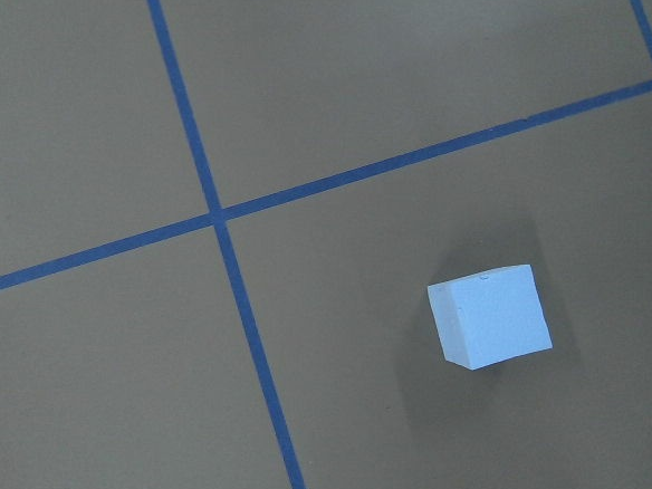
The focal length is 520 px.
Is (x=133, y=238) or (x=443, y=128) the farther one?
(x=443, y=128)

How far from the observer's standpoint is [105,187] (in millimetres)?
379

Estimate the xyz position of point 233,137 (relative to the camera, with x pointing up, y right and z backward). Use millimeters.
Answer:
(80, -70, -391)

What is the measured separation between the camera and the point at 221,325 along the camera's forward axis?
1.246 ft

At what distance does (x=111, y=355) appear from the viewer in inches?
14.57

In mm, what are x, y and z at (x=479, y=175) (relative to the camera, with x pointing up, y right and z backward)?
(54, 120, -408)

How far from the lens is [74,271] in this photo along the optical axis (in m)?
0.37

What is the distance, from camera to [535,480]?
39.4cm

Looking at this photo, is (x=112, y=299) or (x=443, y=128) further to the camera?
(x=443, y=128)

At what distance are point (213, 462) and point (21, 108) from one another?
293 mm

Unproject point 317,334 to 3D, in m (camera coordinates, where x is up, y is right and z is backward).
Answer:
(-0.067, -0.006, -0.386)

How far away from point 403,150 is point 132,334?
0.805 ft

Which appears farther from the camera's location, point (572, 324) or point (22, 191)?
point (572, 324)

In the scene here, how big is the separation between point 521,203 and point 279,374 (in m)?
0.23

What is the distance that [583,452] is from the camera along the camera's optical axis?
15.73 inches

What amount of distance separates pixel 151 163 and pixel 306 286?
5.78 inches

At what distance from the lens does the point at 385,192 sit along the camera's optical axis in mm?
400

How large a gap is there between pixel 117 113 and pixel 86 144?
32mm

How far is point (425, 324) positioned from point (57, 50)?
0.34 m

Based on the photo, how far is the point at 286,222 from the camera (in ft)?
1.28

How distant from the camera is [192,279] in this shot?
0.38 m
